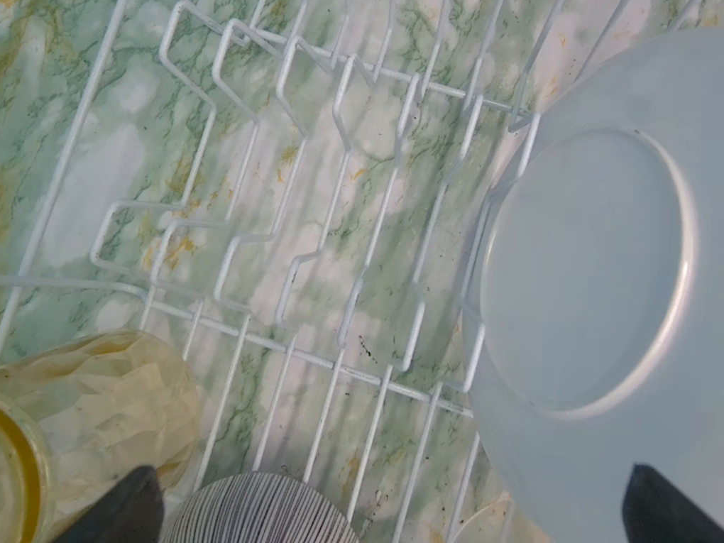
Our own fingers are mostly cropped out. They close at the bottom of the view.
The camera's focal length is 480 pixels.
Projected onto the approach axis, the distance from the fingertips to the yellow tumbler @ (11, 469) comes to 0.041 m.
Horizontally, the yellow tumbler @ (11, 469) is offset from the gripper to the left.
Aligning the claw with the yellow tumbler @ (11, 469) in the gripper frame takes 0.119 m to the left and 0.046 m down.
